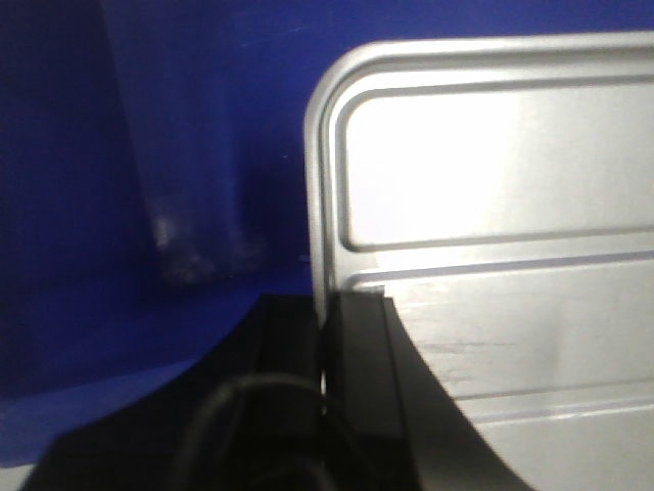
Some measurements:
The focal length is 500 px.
Which is farther from the spot the photo was taken from, the surface at (x=84, y=409) or the surface at (x=511, y=61)? -> The surface at (x=84, y=409)
Tell me the distance between the camera and the surface at (x=549, y=279). -> ~13.1 centimeters
Along the viewing direction, how far away is the surface at (x=356, y=121)? -> ~11.7 centimeters
